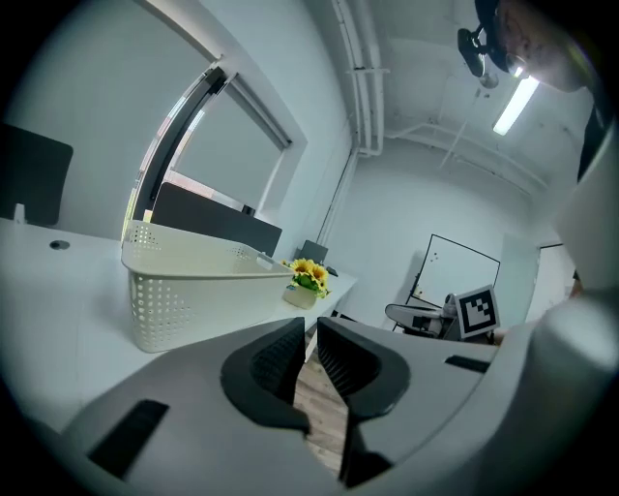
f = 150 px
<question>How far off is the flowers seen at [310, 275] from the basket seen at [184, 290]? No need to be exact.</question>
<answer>15 in</answer>
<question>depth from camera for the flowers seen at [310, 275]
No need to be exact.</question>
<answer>19 in</answer>
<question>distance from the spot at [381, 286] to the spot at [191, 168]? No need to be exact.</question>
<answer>97 in</answer>
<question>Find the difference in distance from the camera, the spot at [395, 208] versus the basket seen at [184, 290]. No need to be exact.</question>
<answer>75 in</answer>
